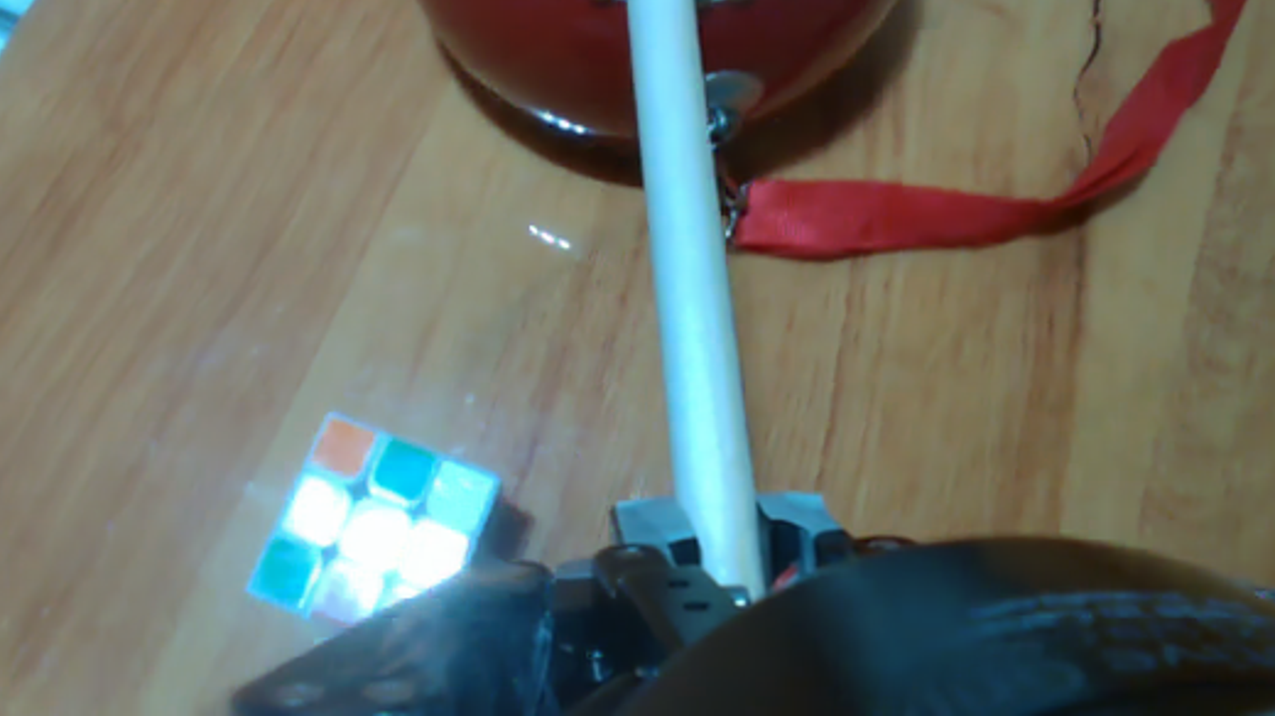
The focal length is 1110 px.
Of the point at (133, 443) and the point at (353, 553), the point at (353, 553) is higher.
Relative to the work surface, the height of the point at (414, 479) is 0.057 metres.
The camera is 0.371 metres above the work surface.
